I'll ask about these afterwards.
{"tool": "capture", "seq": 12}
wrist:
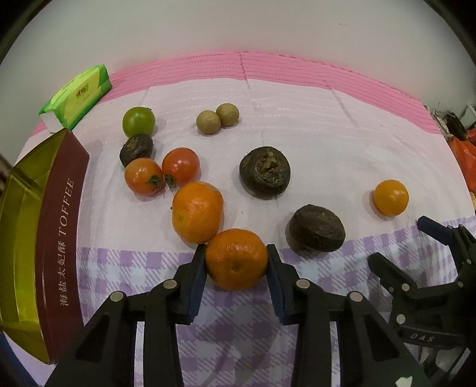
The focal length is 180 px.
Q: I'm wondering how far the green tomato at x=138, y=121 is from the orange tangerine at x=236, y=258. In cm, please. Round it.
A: Around 16 cm, point to point.
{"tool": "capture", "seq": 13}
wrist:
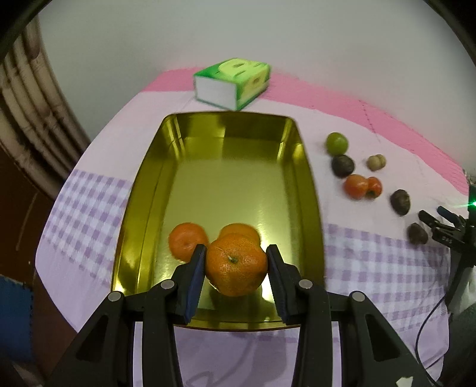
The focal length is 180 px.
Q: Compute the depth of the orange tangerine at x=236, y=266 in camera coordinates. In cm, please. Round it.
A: 10 cm.
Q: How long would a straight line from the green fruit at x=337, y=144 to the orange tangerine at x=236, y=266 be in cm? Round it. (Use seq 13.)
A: I'd say 23 cm.
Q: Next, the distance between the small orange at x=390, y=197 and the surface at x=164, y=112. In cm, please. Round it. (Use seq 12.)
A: My estimate is 26 cm.
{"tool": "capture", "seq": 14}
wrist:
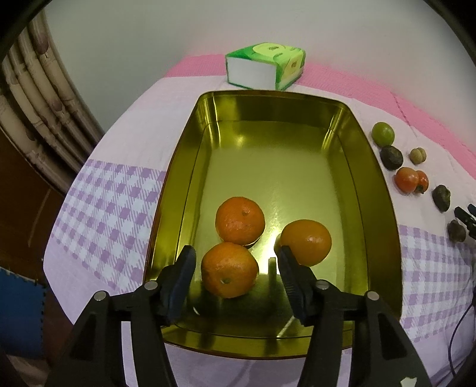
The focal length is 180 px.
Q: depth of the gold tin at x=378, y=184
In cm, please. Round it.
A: Roughly 12 cm.
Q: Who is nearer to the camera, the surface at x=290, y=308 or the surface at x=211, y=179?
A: Should be the surface at x=290, y=308.
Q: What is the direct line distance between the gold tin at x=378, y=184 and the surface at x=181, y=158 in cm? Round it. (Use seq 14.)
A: My estimate is 17 cm.
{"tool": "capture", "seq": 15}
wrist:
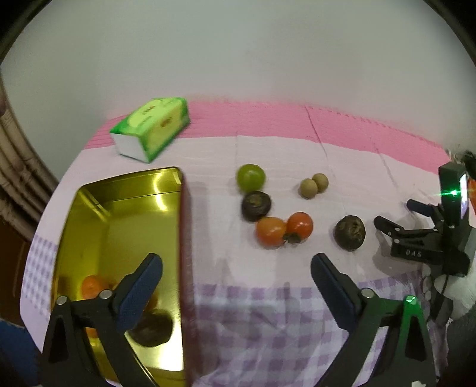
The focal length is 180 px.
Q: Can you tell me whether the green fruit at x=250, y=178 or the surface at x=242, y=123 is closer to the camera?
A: I'd say the green fruit at x=250, y=178.
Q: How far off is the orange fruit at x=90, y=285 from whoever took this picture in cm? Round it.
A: Depth: 14 cm.
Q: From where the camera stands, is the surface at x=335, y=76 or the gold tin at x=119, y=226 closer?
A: The closer one is the gold tin at x=119, y=226.
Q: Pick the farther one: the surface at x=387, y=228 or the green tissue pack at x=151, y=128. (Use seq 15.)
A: The green tissue pack at x=151, y=128 is further away.
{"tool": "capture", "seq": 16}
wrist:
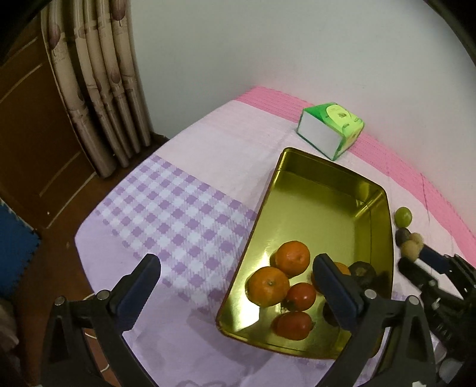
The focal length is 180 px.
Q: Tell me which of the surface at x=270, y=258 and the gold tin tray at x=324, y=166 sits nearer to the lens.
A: Closer: the surface at x=270, y=258
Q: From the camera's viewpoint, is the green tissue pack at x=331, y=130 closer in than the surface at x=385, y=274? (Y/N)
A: N.
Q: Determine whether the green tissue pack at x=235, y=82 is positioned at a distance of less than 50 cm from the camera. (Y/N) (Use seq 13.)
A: Y.
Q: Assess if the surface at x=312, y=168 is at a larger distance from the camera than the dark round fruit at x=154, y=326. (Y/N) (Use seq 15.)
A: Y.
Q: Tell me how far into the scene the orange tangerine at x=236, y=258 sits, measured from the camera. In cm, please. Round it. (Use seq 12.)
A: I'd say 10 cm.
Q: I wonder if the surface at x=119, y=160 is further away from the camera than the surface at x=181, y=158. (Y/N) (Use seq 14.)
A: Y.
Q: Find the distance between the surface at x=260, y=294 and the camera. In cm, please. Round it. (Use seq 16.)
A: It's 15 cm away.
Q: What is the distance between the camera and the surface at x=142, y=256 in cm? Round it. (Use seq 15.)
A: The surface at x=142, y=256 sits about 19 cm away.
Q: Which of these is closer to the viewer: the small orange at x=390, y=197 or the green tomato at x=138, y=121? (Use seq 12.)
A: The small orange, I think.
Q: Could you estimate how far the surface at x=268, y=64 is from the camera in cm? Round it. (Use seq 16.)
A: It's 41 cm away.
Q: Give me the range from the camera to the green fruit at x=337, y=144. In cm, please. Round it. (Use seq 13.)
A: 23 cm.
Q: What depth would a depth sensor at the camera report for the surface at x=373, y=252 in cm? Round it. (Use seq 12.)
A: 13 cm from the camera.
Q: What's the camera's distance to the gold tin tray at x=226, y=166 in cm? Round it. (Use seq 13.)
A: Depth: 23 cm.
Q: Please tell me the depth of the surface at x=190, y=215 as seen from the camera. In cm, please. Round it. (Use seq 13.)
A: It's about 20 cm away.
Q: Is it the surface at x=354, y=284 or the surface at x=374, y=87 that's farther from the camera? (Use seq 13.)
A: The surface at x=374, y=87 is further.
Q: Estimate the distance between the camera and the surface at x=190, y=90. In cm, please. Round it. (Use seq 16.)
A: 63 cm from the camera.
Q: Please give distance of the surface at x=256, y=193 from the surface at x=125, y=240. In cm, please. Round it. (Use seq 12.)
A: The distance is about 11 cm.
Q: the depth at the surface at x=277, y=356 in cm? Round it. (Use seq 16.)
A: 14 cm or so.
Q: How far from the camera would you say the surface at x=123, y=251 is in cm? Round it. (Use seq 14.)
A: The camera is 15 cm from the surface at x=123, y=251.
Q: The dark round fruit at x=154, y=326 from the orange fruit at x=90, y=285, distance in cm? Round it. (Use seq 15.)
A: Looks like 8 cm.
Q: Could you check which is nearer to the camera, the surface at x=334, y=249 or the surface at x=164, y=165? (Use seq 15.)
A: It looks like the surface at x=334, y=249 is nearer.
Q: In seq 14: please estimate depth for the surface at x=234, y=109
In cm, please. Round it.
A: I'd estimate 20 cm.
